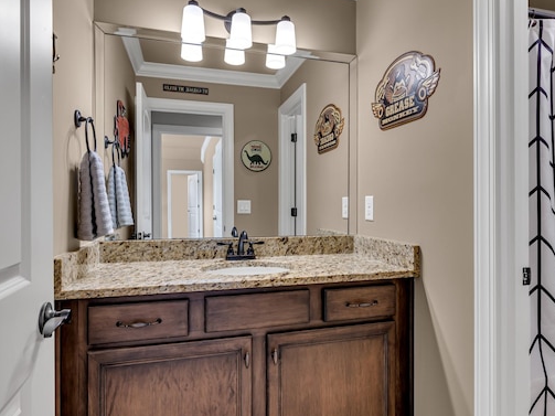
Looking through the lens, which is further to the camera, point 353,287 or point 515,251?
point 353,287

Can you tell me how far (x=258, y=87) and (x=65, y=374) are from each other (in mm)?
1594

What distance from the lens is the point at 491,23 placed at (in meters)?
1.15

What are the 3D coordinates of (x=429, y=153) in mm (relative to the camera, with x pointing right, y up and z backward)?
(628, 222, -1445)

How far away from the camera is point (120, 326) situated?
1.26m

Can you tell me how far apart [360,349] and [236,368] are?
52cm

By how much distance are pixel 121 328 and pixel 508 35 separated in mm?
1639

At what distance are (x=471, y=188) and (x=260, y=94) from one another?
1256 millimetres

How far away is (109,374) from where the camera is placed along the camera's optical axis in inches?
49.7

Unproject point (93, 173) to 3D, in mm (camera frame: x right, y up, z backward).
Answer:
(-716, 133, -1412)

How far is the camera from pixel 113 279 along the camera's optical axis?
1.38 metres

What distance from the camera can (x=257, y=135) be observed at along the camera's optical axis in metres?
2.05

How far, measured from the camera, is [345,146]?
2.07 metres

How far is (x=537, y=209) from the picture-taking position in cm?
136

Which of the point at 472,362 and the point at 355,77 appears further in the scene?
the point at 355,77

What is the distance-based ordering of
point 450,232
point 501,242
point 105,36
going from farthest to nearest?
point 105,36 → point 450,232 → point 501,242

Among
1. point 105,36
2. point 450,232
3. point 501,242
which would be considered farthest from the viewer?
point 105,36

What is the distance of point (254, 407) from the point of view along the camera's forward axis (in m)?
1.38

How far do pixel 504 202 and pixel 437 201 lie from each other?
0.94ft

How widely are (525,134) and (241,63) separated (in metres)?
1.41

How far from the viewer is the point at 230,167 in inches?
80.0

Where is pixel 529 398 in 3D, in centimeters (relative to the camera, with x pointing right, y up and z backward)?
(84, -64, -116)

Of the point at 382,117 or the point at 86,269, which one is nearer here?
the point at 86,269
